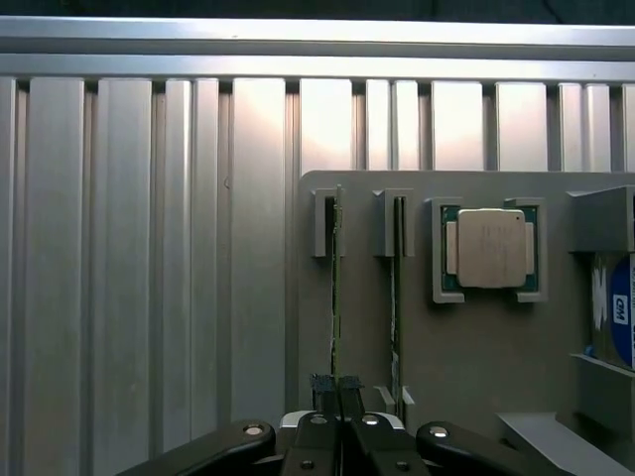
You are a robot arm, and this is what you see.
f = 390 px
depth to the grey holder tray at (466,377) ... 22.3 centimeters.
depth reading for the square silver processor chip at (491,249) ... 21.2 centimeters.
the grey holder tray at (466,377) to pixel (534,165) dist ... 13.3 centimeters.
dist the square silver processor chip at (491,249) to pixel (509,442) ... 11.2 centimeters.
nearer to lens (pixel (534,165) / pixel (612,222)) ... Pixel (612,222).
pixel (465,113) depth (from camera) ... 23.6 centimeters.
